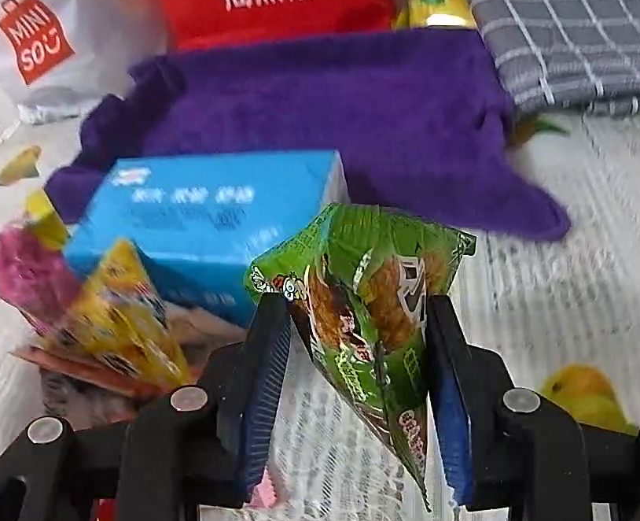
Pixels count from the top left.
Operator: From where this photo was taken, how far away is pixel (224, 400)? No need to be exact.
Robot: It's about 0.08 m away.
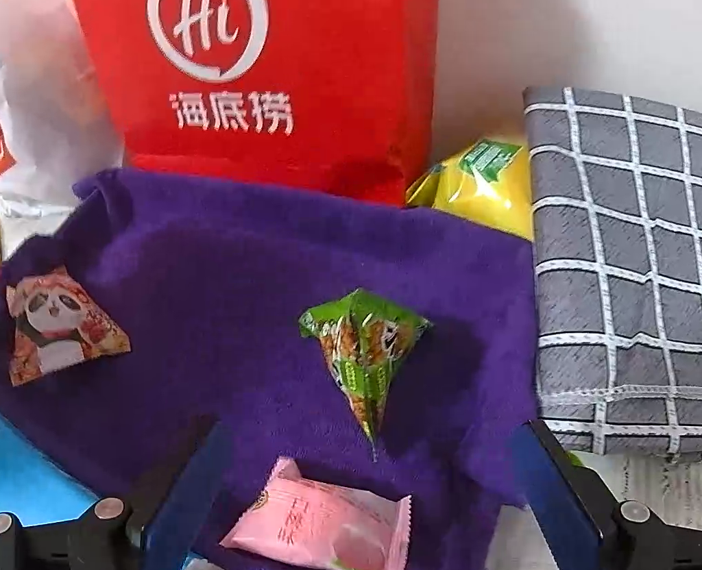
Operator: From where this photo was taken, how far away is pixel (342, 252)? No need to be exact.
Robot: It's about 0.27 m away.
